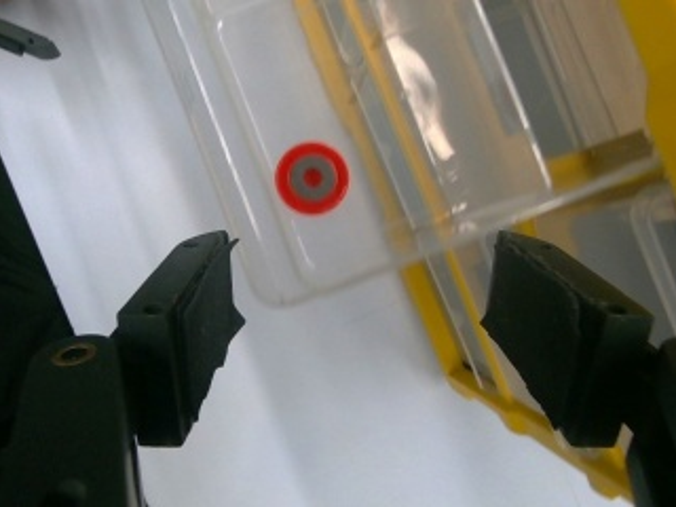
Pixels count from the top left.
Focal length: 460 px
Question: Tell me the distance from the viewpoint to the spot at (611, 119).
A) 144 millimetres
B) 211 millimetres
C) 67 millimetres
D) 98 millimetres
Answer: B)

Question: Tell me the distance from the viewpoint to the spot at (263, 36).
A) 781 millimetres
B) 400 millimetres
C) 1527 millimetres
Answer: B)

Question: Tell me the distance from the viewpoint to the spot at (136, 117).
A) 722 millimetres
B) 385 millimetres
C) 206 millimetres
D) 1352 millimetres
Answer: B)

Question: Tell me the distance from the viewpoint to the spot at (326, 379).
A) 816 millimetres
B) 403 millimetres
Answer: B)

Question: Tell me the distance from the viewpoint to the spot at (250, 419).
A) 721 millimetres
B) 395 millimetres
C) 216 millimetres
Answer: B)

